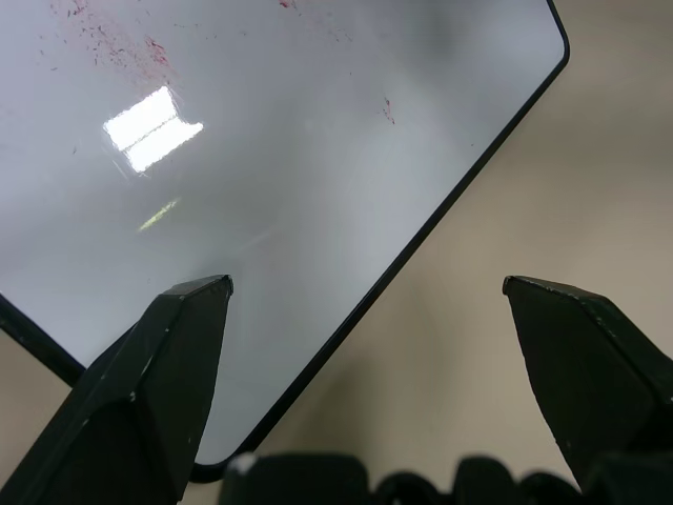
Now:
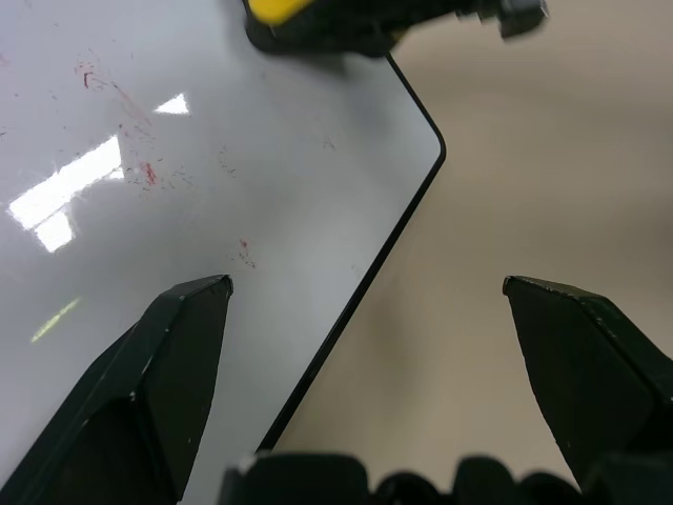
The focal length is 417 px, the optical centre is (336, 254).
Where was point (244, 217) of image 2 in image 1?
[387, 82]
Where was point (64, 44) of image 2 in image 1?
out of view
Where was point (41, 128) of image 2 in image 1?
out of view
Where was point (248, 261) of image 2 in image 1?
[388, 120]
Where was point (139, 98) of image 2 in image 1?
out of view
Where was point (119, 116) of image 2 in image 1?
out of view
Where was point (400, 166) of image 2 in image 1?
[521, 64]
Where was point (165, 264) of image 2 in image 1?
[326, 108]
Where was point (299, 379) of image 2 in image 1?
[418, 229]
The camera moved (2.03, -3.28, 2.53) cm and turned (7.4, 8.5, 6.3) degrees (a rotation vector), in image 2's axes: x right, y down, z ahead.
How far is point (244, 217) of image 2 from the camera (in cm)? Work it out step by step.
Match in image 1: (387, 82)
Lens distortion: small
With the camera's turn undone = (387, 82) rotated by (-7.4, -8.5, -6.3) degrees = (309, 142)
Parallax in y = 142 − 217 = -75 px
Pixels from centre = 142 − 254 = -112 px
Depth = (focal length × move down − pixels from centre × move ahead) ÷ parallax = (417 × (-3.28) − (-112) × 2.53) ÷ (-75) = (-1367.76 − (-283.36)) ÷ (-75) = -1084.4 ÷ (-75) = 14.5 cm
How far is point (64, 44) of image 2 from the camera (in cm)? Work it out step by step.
Match in image 1: out of view, so can't triangulate
Depth ≈ 11.6 cm
